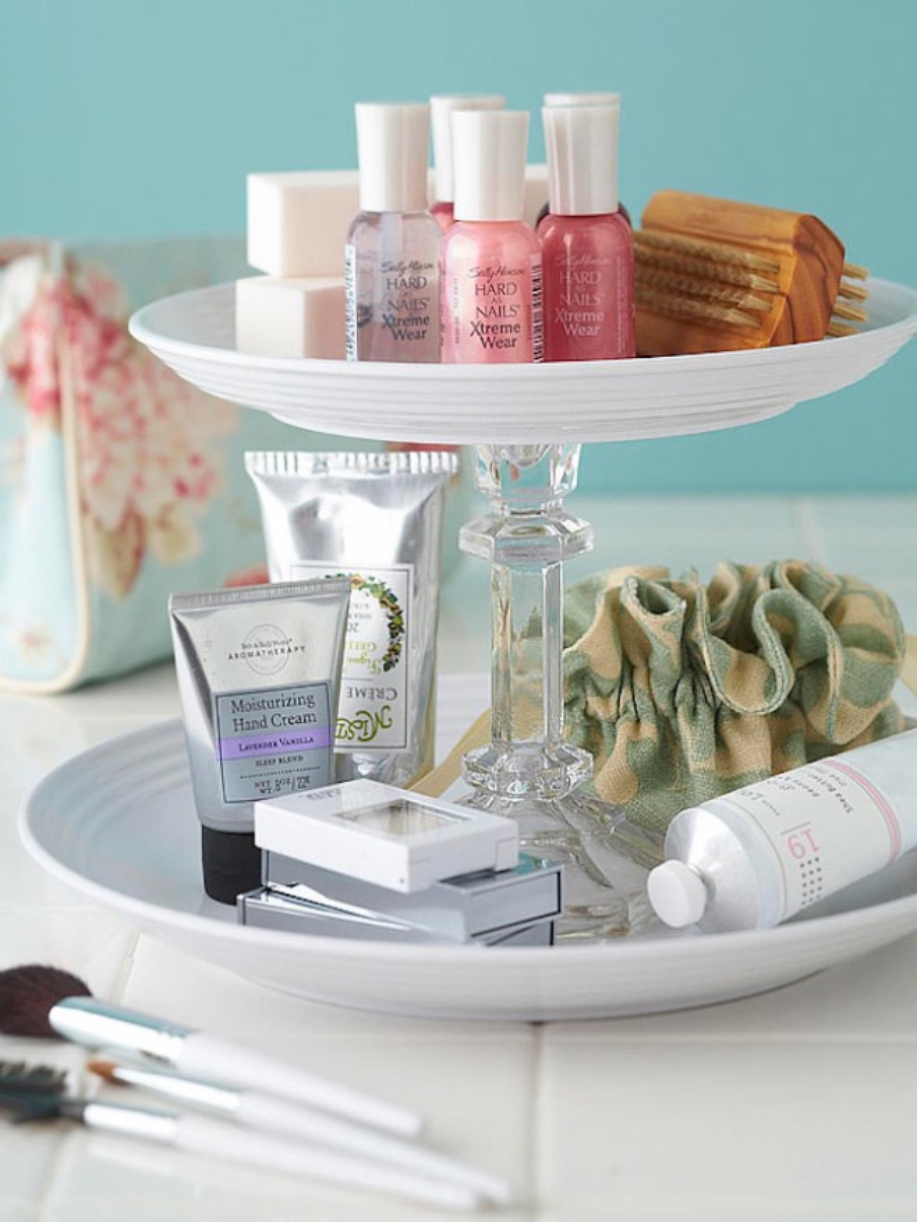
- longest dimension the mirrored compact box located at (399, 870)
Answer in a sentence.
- The longest measurement of the mirrored compact box located at (399, 870) is around 87 mm.
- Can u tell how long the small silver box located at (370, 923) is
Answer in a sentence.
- Along its longest axis, the small silver box located at (370, 923) measures 93 mm.
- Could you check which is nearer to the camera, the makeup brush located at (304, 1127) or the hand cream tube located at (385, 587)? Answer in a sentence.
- Of the makeup brush located at (304, 1127) and the hand cream tube located at (385, 587), the camera is closer to the makeup brush.
